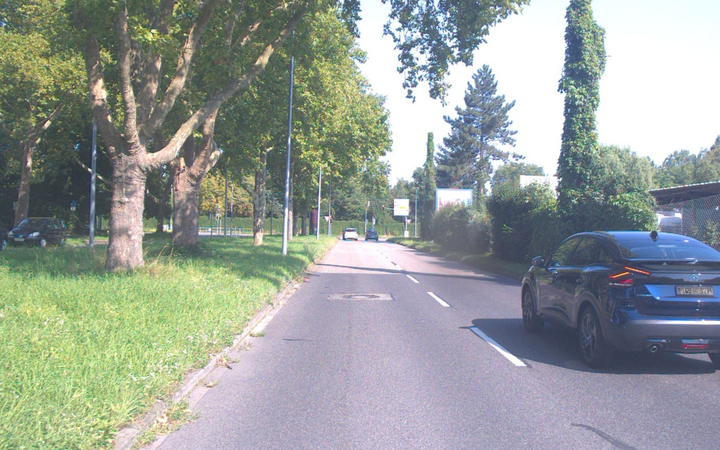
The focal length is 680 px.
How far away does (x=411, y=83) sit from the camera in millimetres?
23337

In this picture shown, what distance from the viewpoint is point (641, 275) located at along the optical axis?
6.79m

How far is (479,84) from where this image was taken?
74.4 meters

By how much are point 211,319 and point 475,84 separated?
68493 mm

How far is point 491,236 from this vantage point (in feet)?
97.8

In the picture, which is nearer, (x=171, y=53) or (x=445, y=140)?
(x=171, y=53)

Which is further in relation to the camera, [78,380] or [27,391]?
[78,380]

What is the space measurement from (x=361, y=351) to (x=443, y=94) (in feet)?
49.8

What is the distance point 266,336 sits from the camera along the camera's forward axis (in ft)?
31.9

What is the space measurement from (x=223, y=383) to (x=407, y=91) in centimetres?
1784

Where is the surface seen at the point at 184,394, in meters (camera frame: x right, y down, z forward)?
(-1.56, 1.44, 6.05)

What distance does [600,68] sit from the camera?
19.1m

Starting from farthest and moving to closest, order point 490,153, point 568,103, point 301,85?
point 490,153 > point 301,85 > point 568,103

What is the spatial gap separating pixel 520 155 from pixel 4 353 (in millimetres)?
71976

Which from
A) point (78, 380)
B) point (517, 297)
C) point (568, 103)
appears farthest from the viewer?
point (568, 103)

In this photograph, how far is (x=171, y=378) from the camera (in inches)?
236

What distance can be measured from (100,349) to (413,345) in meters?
4.22

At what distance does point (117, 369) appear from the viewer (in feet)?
18.7

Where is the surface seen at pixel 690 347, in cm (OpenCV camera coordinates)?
(298, 106, 603)

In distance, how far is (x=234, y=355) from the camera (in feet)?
27.1

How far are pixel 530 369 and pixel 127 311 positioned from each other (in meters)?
4.63

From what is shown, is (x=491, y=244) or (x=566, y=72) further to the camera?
(x=491, y=244)

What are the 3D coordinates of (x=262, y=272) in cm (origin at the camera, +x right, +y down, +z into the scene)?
(-233, 109, 1624)
